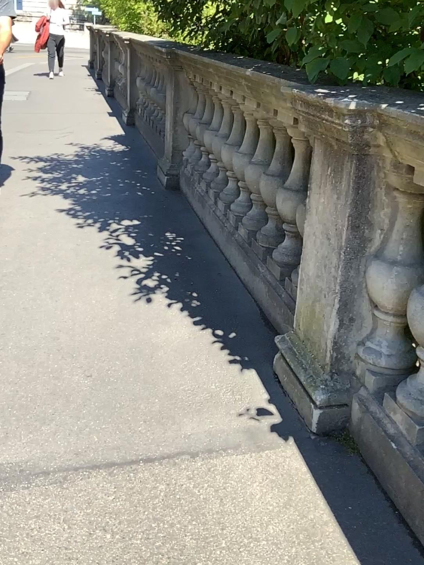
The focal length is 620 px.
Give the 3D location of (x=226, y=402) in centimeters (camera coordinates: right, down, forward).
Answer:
(5, 42, 221)

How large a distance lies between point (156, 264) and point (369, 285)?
1656 millimetres

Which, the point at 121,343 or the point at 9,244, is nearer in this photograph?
the point at 121,343

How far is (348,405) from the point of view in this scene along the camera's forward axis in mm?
1977

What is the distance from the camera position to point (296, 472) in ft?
6.20

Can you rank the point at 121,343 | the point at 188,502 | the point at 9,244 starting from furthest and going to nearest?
the point at 9,244
the point at 121,343
the point at 188,502

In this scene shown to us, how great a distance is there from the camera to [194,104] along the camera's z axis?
14.3 ft

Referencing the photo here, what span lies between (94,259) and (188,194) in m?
1.37

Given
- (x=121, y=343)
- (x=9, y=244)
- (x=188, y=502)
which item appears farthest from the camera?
(x=9, y=244)

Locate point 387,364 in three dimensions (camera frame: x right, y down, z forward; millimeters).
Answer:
(538, 251, 1946)

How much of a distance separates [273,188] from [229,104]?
0.88 metres

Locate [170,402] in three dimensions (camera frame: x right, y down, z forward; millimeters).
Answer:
(-145, 418, 2206)

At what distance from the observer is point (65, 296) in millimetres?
2973

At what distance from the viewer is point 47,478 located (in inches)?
72.6

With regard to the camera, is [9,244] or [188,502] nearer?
[188,502]

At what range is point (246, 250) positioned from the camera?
10.3 feet

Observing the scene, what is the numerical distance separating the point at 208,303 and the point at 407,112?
161 centimetres

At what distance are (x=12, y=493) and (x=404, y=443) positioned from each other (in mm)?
1097

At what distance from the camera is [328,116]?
1.87m

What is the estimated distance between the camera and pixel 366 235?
6.18 ft

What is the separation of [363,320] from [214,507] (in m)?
0.72

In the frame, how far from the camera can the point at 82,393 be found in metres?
2.24
